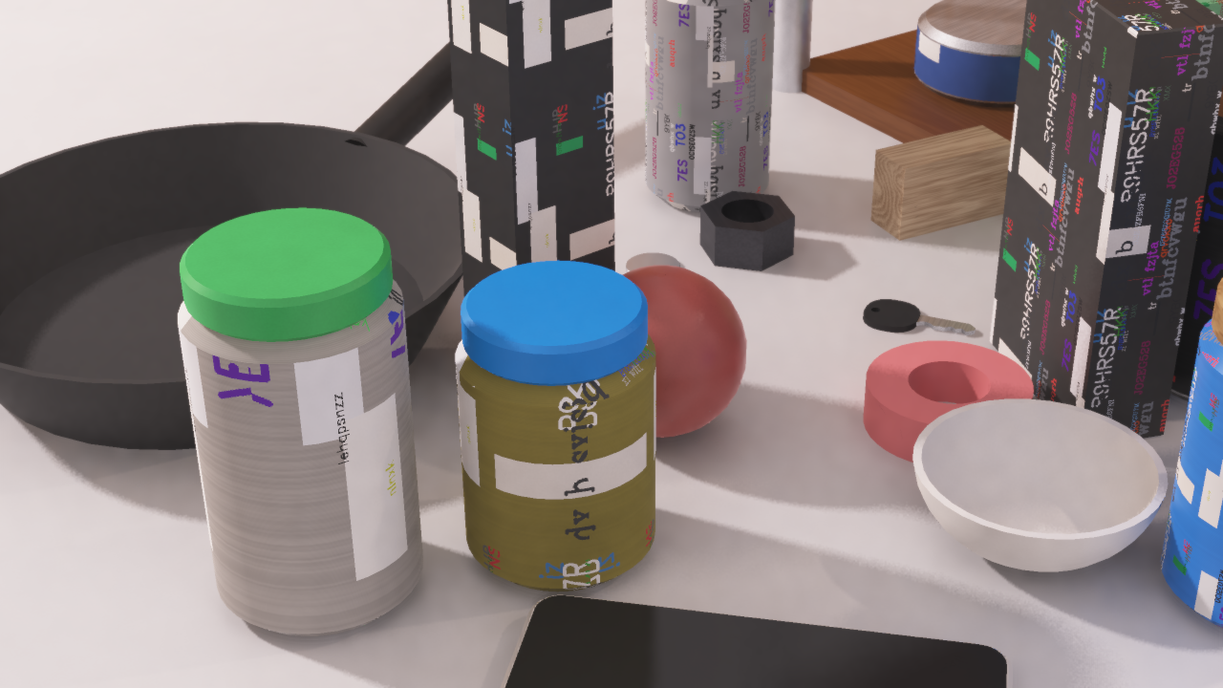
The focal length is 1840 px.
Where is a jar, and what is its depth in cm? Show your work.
Position in the image: (302, 419)
Edge pixels: (276, 209), (336, 633)
Apparent size = sqrt((336 - 276)**2 + (633 - 209)**2) = 428 px
Actual size ~ 14.2 cm
Distance = focal length * actual size / apparent size = 1840 * 14.2 / 428 = 61.0 cm
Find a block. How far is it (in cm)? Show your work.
Position in the image: (940, 182)
Edge pixels: (930, 138), (951, 227)
Apparent size = sqrt((951 - 930)**2 + (227 - 138)**2) = 91 px
Actual size ~ 4.4 cm
Distance = focal length * actual size / apparent size = 1840 * 4.4 / 91 = 89.0 cm
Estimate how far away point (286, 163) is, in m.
0.877
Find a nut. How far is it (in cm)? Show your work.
Position in the image: (747, 230)
Edge pixels: (700, 229), (793, 233)
Apparent size = sqrt((793 - 700)**2 + (233 - 229)**2) = 93 px
Actual size ~ 4.2 cm
Distance = focal length * actual size / apparent size = 1840 * 4.2 / 93 = 83.1 cm
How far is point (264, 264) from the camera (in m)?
0.572
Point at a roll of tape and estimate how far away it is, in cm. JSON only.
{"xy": [932, 379], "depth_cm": 73.8}
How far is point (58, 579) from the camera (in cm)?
64.8
